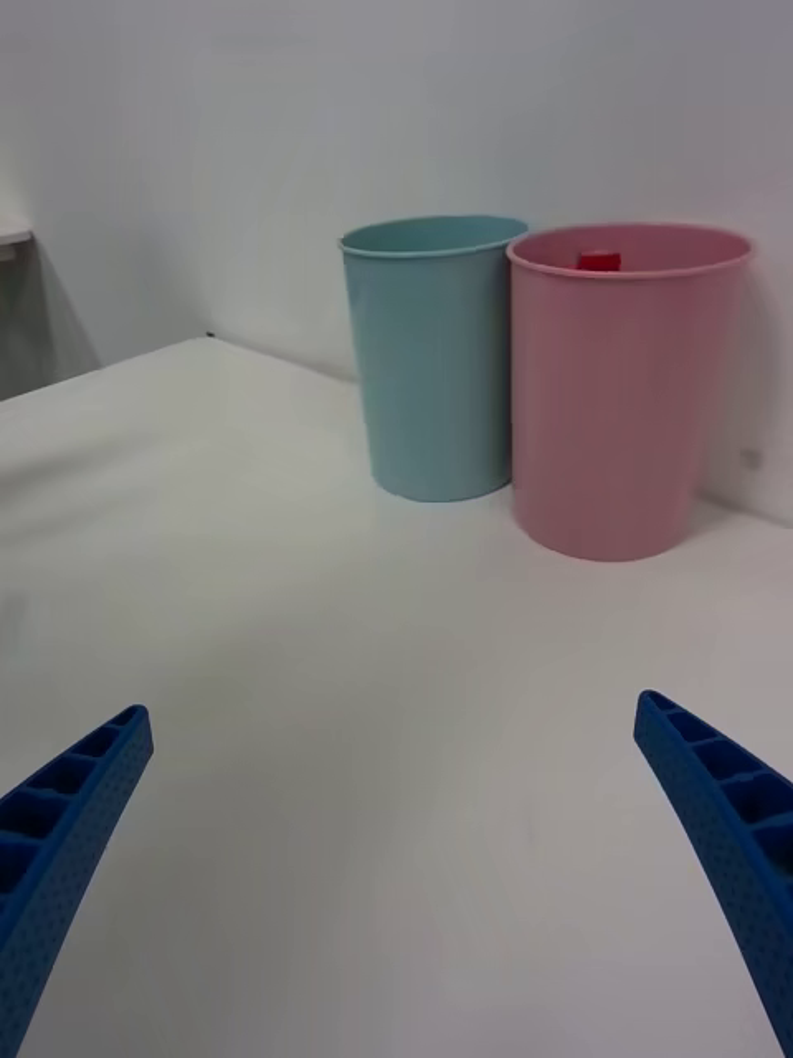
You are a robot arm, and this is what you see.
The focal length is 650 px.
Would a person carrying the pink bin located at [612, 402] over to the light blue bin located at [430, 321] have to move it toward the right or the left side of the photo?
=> left
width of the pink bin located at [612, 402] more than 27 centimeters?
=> No.
